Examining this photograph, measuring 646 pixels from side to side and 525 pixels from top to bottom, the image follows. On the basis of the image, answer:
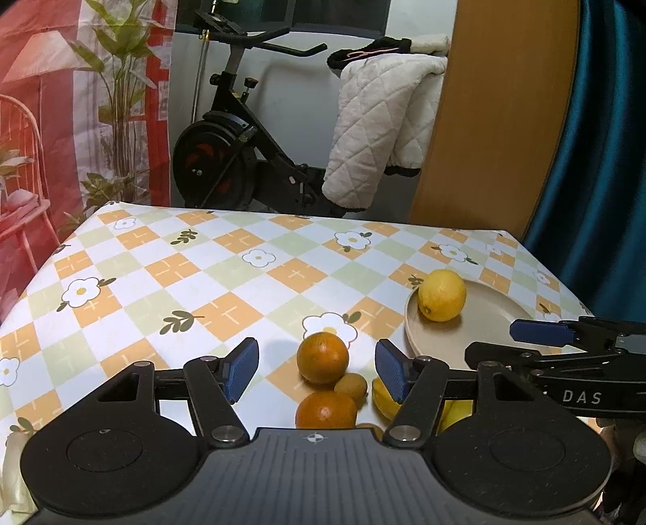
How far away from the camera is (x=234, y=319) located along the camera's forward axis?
0.969 ft

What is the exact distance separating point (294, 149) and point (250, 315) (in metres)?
1.202

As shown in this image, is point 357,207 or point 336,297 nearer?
point 336,297

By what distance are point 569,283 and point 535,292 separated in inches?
9.28

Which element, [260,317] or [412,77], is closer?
[260,317]

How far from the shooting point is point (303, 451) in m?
0.053

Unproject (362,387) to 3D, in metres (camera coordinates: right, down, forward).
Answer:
(0.036, 0.090, 0.226)

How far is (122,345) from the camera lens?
9.42 inches

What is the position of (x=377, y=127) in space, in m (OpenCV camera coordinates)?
(0.165, -0.394, 0.740)

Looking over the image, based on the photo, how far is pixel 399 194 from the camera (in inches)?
46.01

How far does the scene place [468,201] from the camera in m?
0.654

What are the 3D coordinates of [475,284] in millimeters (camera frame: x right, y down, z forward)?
(210, 15, 361)

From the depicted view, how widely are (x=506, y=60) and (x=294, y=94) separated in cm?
98.0

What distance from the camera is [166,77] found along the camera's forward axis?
30.35 inches

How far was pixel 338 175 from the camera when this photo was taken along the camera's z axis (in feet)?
2.762

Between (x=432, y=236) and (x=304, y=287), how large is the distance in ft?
0.968

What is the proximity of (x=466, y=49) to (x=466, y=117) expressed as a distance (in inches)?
6.55

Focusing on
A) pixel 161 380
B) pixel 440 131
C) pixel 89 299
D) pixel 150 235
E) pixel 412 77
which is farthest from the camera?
pixel 412 77

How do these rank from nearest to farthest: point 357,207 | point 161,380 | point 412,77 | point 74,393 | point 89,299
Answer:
point 161,380, point 74,393, point 89,299, point 412,77, point 357,207

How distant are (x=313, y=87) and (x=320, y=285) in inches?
45.43

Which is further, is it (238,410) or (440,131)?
(440,131)

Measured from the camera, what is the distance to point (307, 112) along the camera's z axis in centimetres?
122.6

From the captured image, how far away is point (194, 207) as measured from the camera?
1325 millimetres
